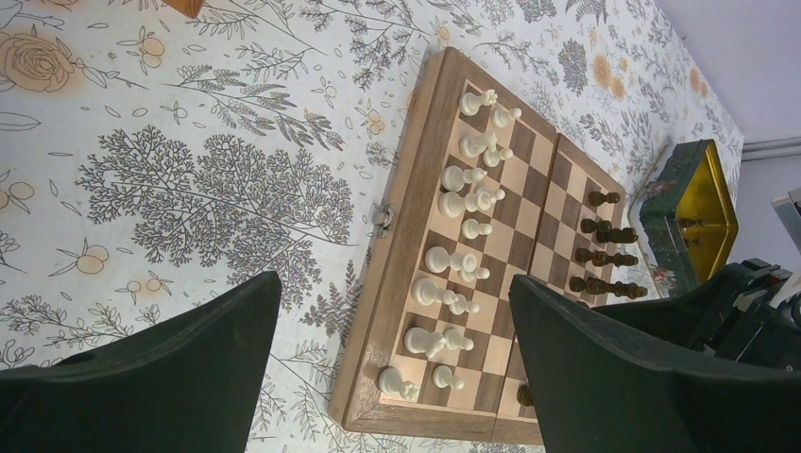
Question: How far must the fingertips go to be at the board at (476, 412), in mm?
Answer: about 226 mm

Question: In order to align with the dark pawn at (596, 198), should the arm translate left or right?
Answer: right

Question: Along the line the hand is pointing, how far ahead of the fingertips does the dark pawn at (596, 198) lie, in mm?
Answer: about 213 mm

